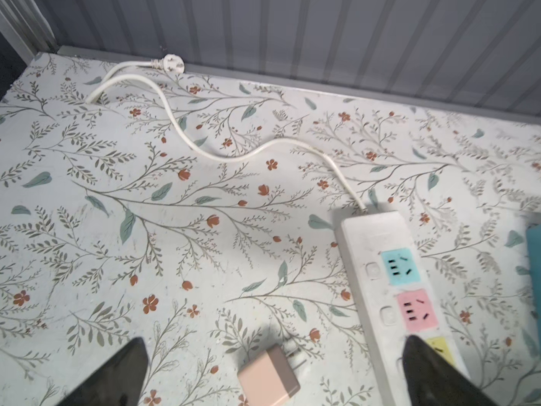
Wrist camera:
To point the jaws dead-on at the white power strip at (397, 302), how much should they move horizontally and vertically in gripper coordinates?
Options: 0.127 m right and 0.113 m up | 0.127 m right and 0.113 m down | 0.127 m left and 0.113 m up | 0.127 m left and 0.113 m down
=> 0.127 m right and 0.113 m down
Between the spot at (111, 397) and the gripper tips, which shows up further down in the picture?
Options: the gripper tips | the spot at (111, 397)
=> the spot at (111, 397)
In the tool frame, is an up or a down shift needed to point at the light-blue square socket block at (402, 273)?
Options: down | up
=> down
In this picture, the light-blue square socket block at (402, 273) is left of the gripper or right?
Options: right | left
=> right
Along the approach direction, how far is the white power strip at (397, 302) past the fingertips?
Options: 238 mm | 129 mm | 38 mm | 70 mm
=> 129 mm
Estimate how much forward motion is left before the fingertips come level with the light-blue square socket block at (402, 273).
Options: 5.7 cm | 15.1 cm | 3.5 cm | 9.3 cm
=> 15.1 cm
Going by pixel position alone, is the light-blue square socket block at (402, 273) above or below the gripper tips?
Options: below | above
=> above
